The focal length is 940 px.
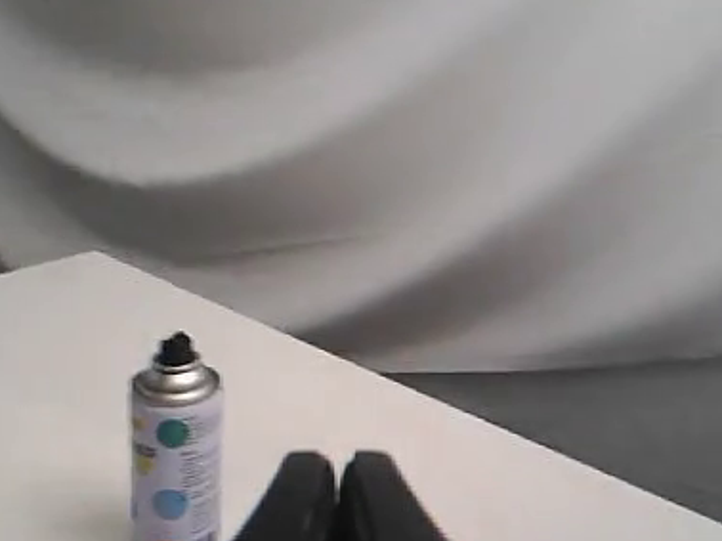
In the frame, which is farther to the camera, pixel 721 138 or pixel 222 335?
pixel 222 335

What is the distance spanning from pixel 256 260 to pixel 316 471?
4.011ft

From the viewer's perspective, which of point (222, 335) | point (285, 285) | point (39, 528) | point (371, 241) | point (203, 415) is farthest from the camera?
point (285, 285)

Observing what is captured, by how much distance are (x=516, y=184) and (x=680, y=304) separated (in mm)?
213

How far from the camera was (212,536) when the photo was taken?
63.0 cm

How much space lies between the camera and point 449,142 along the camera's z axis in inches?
42.18

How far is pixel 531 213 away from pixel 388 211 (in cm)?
19.5

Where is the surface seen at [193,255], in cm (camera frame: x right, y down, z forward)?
(-25.1, -2.3, 140.6)

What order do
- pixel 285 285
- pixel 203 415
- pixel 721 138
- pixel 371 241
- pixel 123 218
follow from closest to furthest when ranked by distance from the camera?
1. pixel 203 415
2. pixel 721 138
3. pixel 371 241
4. pixel 285 285
5. pixel 123 218

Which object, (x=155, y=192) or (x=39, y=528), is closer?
(x=39, y=528)

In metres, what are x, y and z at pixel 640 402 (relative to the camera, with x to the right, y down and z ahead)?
(0.293, 0.139, 1.000)

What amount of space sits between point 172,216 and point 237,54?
0.943ft

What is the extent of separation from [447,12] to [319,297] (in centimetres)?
42.0

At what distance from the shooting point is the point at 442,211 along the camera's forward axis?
1106 mm

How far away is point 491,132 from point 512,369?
0.273m

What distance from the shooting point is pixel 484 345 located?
1122 mm

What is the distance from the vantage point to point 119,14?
1345 mm

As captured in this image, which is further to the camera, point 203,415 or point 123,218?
point 123,218

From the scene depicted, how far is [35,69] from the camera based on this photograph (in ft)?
4.927

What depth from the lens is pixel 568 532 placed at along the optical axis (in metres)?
0.673

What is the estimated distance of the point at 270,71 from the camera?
3.966 ft

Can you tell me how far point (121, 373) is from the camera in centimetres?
88.3

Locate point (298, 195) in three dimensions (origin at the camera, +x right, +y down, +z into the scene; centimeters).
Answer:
(-8.2, -9.8, 123.6)
